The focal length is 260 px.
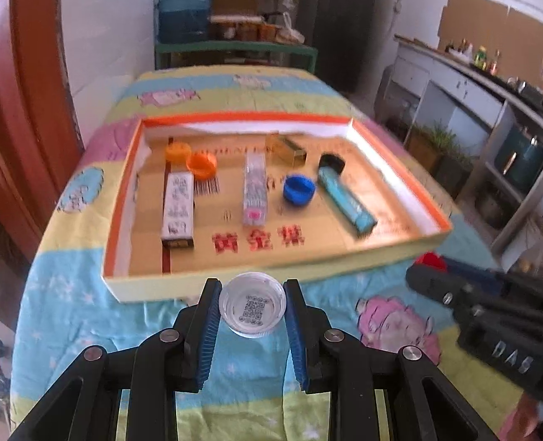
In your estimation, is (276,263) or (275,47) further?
(275,47)

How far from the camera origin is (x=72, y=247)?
171mm

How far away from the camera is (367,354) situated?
0.071 metres

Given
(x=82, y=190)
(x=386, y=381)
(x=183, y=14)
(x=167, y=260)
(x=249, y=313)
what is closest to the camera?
(x=386, y=381)

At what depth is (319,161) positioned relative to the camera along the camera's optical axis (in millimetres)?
287

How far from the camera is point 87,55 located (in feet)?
0.812

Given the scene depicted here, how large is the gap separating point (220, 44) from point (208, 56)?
0.784 metres

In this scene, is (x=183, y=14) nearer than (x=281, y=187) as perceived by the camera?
No

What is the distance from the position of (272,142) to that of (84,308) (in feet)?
0.861

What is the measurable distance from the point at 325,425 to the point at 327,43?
247.4 cm

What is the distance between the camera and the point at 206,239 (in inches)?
7.92

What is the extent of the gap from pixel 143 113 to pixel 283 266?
359 mm

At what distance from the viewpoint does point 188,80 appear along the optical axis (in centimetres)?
50.7

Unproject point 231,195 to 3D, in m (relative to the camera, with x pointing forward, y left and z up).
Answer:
(0.237, 0.037, 0.023)

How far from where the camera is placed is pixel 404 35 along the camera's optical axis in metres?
1.606

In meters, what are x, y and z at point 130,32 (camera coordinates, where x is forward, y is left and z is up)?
(0.466, 0.358, 0.494)

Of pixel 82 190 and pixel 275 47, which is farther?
pixel 275 47

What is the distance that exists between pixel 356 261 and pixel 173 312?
136mm

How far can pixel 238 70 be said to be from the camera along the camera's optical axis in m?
0.604

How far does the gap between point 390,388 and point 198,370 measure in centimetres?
6.2

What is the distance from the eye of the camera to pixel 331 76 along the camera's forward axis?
212.2 centimetres

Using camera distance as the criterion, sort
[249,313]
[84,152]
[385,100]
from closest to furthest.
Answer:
[249,313] < [84,152] < [385,100]

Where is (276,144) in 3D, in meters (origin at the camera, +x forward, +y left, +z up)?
(0.294, -0.006, 0.089)
